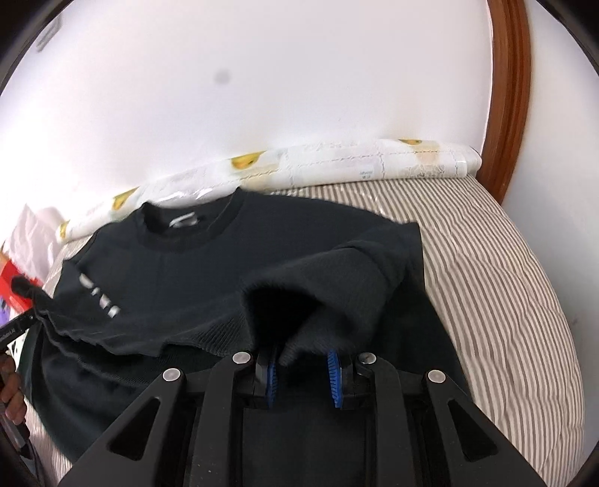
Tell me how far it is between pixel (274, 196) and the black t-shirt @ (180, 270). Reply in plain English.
Best guess: 14.5 centimetres.
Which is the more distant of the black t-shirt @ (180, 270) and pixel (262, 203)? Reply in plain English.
I think pixel (262, 203).
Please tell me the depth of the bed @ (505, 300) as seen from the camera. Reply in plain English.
Approximately 17.0 centimetres.
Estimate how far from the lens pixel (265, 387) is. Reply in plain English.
7.2 centimetres.
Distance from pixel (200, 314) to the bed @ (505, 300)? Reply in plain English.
About 29.4 centimetres.
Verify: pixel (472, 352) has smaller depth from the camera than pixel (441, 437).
Nope
